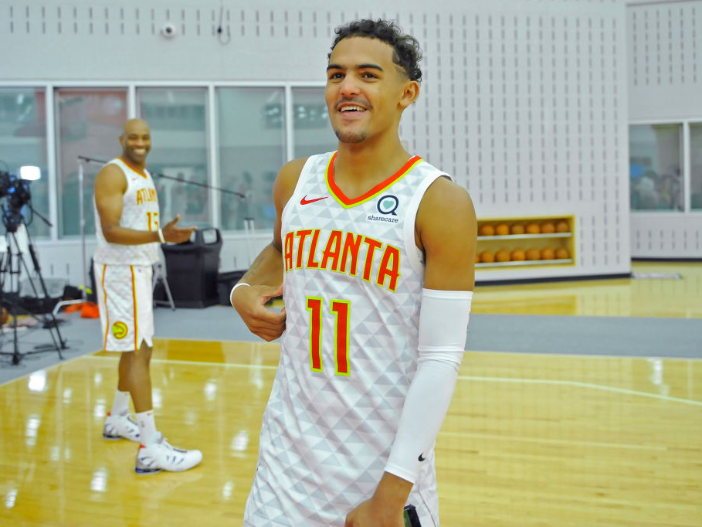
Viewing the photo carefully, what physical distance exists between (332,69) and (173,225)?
2.11 m

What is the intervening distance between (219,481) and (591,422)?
2.07m

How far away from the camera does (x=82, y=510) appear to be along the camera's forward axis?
9.96 ft

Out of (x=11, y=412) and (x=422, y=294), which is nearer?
(x=422, y=294)

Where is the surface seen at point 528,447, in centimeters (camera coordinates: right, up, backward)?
(89, -92, -368)

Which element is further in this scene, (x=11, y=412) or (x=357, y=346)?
(x=11, y=412)

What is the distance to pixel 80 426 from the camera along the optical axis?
4.21m

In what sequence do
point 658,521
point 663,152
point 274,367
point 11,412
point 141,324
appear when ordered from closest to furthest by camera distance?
1. point 658,521
2. point 141,324
3. point 11,412
4. point 274,367
5. point 663,152

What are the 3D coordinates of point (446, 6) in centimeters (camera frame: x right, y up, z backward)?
(135, 361, -1031)

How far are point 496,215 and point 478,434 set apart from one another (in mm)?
6891

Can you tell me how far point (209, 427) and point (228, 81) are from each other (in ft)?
21.5

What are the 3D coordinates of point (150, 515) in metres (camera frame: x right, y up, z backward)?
(-0.81, -1.02, -2.98)

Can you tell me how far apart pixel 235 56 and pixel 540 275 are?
5219mm

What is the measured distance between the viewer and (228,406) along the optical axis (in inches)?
180

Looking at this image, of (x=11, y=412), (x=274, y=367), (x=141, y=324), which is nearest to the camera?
(x=141, y=324)

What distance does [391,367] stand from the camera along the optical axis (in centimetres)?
142

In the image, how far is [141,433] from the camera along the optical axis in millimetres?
3536

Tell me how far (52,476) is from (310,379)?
247 cm

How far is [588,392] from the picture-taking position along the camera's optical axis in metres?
4.68

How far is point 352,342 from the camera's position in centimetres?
142

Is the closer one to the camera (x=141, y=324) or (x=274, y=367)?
(x=141, y=324)

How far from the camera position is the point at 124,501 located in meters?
3.13

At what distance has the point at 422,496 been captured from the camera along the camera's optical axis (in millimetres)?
1448
